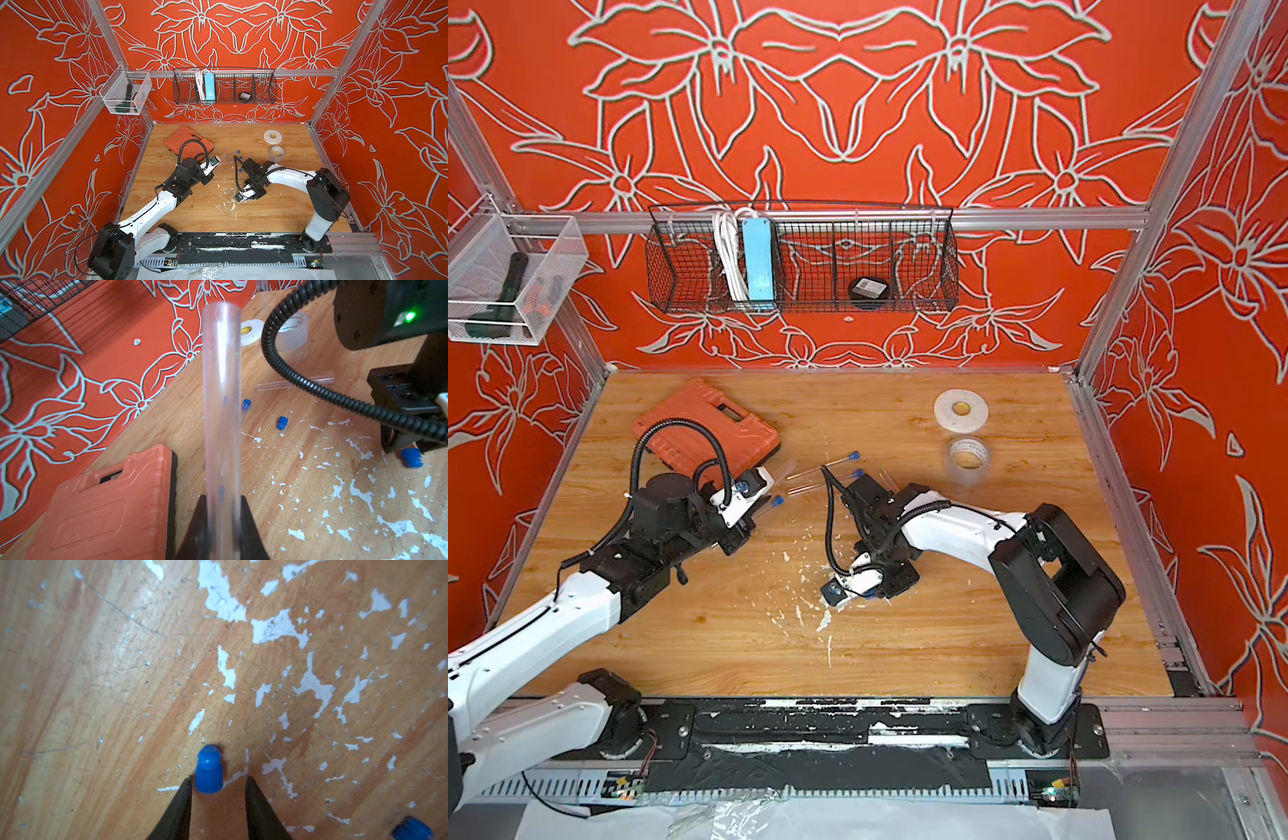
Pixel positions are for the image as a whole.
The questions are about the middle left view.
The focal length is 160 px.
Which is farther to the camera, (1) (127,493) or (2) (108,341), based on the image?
(2) (108,341)

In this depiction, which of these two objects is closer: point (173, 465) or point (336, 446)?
point (336, 446)

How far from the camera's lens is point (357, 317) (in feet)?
0.37

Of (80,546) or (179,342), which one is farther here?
(179,342)

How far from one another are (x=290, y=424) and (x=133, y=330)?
0.46m

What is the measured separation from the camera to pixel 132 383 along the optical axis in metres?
0.47

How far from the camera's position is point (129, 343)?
434 millimetres

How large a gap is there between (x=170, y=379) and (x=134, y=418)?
0.567ft

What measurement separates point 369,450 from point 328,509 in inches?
3.86

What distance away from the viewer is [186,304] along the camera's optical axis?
0.51 metres

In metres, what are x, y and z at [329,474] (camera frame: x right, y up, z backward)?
(0.146, -0.079, -0.224)

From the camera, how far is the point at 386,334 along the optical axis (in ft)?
0.32

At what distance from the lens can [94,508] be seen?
270 mm

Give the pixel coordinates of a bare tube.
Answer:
(222, 376)

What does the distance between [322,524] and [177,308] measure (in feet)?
1.97

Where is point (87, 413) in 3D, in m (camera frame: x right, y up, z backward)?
(-0.371, 0.006, -0.418)

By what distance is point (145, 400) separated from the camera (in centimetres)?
51.4

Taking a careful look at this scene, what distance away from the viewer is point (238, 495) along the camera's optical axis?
72 mm
